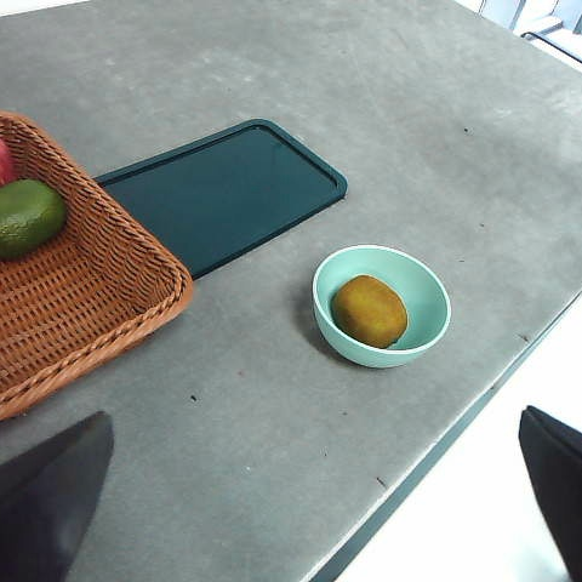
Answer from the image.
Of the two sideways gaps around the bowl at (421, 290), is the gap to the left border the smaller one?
No.
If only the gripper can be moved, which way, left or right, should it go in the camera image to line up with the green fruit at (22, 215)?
Left.
